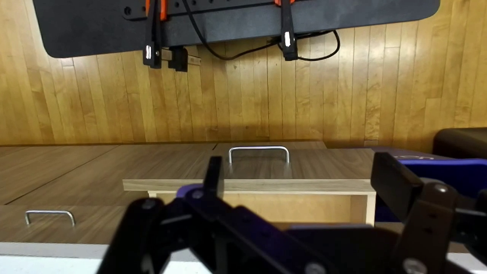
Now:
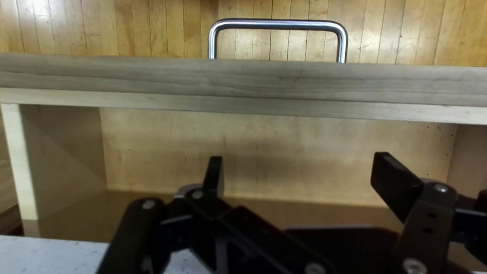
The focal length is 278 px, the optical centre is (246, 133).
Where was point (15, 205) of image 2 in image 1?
hidden
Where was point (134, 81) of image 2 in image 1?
hidden
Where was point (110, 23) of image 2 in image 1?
[145, 83]
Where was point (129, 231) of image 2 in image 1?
on the gripper
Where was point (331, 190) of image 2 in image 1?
[294, 215]
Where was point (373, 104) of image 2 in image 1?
[290, 192]
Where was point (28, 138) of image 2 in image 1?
hidden
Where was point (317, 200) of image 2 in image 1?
[287, 220]
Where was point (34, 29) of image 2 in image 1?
[89, 92]
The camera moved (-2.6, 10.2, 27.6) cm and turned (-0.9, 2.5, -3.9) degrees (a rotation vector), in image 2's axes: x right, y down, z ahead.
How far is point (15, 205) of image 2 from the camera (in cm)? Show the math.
In image 1: hidden, so can't triangulate
Depth ≈ 24.4 cm
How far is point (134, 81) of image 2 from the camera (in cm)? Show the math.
In image 1: hidden, so can't triangulate
Depth ≈ 15.7 cm
